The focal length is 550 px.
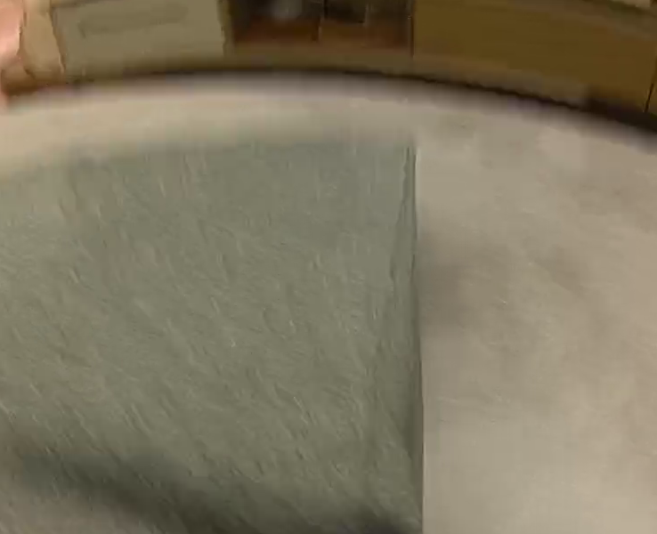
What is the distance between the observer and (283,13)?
1.35m

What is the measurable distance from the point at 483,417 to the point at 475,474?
25mm

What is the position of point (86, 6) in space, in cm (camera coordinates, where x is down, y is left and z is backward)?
(-77.2, 64.1, -130.6)

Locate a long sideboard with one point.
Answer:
(411, 36)

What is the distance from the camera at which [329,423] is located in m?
0.16

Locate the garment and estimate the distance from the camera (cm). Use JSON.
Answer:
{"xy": [143, 383], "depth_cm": 17.5}

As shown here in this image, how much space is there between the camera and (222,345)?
18.5 centimetres

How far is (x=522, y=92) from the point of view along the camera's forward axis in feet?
3.65

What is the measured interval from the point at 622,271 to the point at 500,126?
7.09 inches

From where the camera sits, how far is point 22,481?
15.3cm

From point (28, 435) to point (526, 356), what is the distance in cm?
19.7

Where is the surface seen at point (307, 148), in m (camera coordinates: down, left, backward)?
(-0.060, 0.010, -0.269)

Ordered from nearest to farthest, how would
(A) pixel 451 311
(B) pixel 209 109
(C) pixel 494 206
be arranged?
1. (A) pixel 451 311
2. (C) pixel 494 206
3. (B) pixel 209 109

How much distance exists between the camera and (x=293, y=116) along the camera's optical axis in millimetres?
441

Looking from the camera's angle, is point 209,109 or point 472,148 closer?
point 472,148

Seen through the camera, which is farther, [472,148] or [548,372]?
[472,148]

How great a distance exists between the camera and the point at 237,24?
4.448ft

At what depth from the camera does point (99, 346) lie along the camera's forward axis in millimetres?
189

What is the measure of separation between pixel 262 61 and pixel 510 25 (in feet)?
1.96
